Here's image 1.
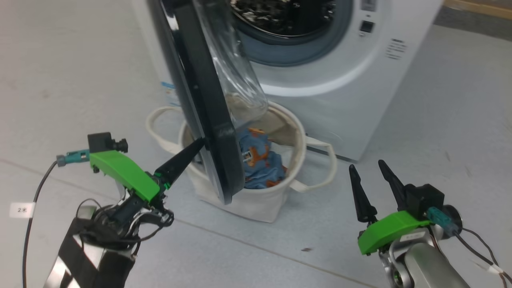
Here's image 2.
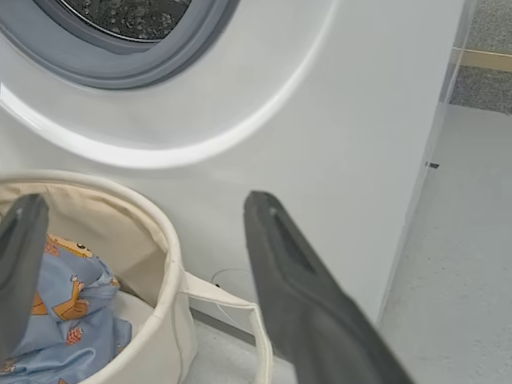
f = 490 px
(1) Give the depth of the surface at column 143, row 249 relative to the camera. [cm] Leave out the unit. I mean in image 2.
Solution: 52.4
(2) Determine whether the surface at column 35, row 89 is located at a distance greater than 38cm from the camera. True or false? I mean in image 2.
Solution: True
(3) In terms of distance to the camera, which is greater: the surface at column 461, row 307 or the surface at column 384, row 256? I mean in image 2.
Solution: surface at column 461, row 307
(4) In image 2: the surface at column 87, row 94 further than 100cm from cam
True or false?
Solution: False
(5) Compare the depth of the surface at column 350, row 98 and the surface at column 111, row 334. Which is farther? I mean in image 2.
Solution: surface at column 111, row 334
